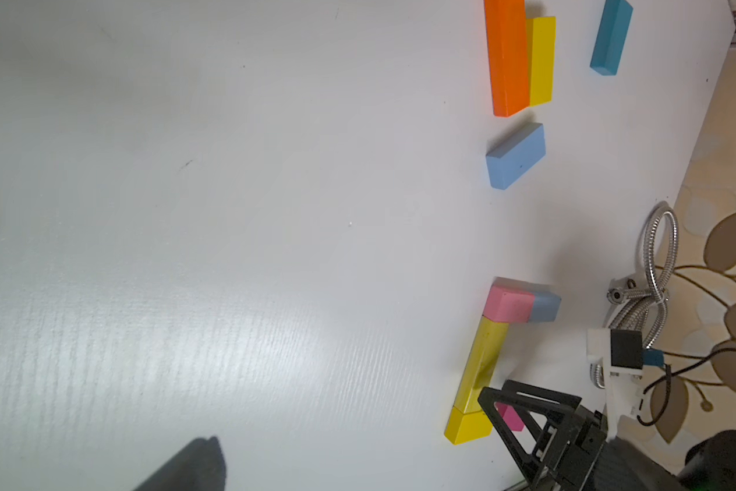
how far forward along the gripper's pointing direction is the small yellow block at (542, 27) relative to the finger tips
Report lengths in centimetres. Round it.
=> Approximately 27 cm.
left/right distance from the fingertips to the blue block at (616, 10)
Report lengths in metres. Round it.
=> 0.19 m to the right.
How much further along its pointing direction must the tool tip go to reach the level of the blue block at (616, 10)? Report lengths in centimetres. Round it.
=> Approximately 35 cm.
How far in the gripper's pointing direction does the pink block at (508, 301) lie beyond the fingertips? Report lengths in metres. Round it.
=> Approximately 0.24 m.
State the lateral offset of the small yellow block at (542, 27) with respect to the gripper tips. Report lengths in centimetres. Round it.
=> 10 cm to the right.
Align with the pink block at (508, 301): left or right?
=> Right.
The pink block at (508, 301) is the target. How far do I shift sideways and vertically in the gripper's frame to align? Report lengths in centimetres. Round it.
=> 9 cm to the right, 13 cm down.
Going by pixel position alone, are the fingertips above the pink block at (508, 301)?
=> No.
